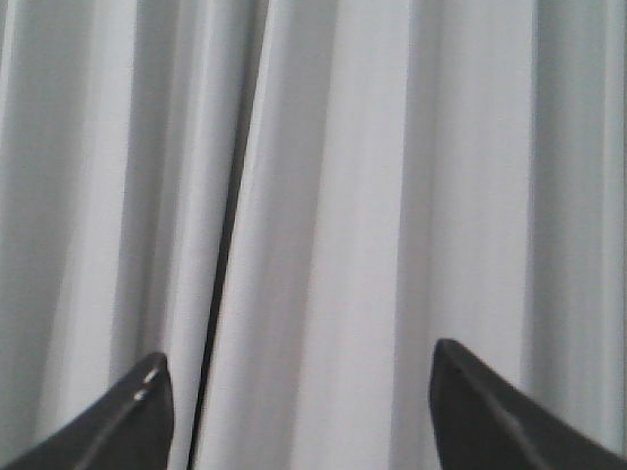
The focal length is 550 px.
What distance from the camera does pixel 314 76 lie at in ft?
2.23

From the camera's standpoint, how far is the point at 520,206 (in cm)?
67.9

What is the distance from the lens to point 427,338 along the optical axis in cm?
70.6

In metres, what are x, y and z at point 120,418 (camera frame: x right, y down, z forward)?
(-0.030, 0.028, 0.085)

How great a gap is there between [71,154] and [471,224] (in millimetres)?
491

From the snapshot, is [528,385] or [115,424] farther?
[528,385]

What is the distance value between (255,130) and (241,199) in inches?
3.18

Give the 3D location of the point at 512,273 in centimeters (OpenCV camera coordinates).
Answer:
(23.9, 4.7, 68.2)

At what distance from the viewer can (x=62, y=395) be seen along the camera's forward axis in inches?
25.07

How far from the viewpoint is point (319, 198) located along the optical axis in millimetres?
685

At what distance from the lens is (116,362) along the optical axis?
24.09 inches

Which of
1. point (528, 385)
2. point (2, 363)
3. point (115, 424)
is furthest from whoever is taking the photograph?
point (528, 385)

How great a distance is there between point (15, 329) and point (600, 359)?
0.68 metres

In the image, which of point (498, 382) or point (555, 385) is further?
point (555, 385)

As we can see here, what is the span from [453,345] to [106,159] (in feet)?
1.93

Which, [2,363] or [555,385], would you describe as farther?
[555,385]

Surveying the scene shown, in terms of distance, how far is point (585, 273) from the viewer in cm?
68.9

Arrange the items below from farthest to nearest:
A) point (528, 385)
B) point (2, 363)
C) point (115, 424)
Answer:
point (528, 385), point (2, 363), point (115, 424)

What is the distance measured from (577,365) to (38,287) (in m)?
0.65

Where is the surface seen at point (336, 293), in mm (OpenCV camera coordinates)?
(27, 70, 670)

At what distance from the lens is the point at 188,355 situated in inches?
24.58

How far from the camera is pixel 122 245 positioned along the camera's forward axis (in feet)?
2.02

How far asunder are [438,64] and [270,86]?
220 mm
